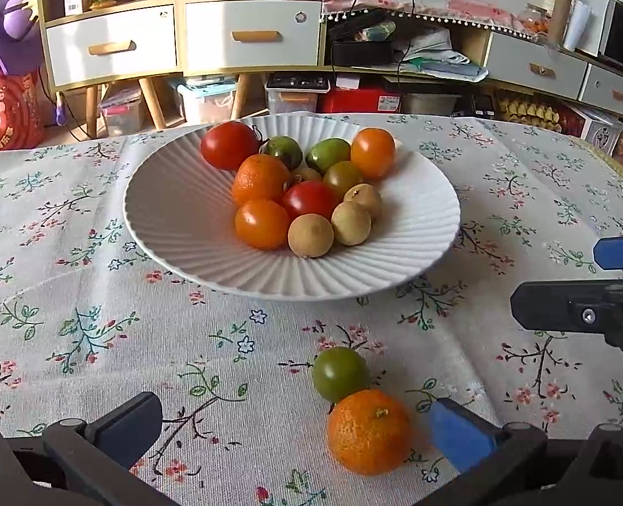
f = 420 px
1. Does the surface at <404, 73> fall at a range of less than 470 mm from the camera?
No
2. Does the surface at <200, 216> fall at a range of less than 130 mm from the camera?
No
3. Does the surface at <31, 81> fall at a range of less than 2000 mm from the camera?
Yes
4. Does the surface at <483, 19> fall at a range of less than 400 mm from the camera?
No
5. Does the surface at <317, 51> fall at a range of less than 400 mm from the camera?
No
